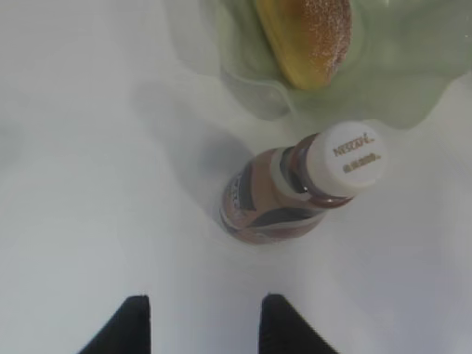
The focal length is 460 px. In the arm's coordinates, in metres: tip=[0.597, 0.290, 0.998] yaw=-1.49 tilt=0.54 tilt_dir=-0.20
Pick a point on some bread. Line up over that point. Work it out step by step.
Bread: at (309, 32)
Where the gripper would land: (150, 295)
Offset right in the image: about 0.102 m
Offset up in the image: about 0.184 m
Image right, in the arm's axes = (cos(yaw), sin(yaw)) = (cos(-1.49), sin(-1.49)) = (0.081, -0.997)
Image up, in the arm's axes = (-sin(yaw), cos(yaw)) = (0.997, 0.081)
Move = offset right * image right + offset up * image up = 0.102 * (0.081, -0.997) + 0.184 * (0.997, 0.081) = (0.192, -0.087) m
Goal = tip + move = (0.597, 0.290) + (0.192, -0.087) = (0.789, 0.203) m
Distance to move = sqrt(0.192^2 + (-0.087)^2) = 0.211 m
Already lined up (within 0.02 m)? 0.211 >= 0.02, so no
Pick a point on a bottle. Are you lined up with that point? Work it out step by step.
Bottle: at (288, 186)
Where the gripper would land: (150, 295)
Offset right in the image: about 0.061 m
Offset up in the image: about 0.060 m
Image right, in the arm's axes = (cos(yaw), sin(yaw)) = (cos(-1.49), sin(-1.49)) = (0.081, -0.997)
Image up, in the arm's axes = (-sin(yaw), cos(yaw)) = (0.997, 0.081)
Move = offset right * image right + offset up * image up = 0.061 * (0.081, -0.997) + 0.060 * (0.997, 0.081) = (0.065, -0.056) m
Goal = tip + move = (0.597, 0.290) + (0.065, -0.056) = (0.662, 0.234) m
Distance to move = sqrt(0.065^2 + (-0.056)^2) = 0.086 m
Lined up (within 0.02 m)? 0.086 >= 0.02, so no
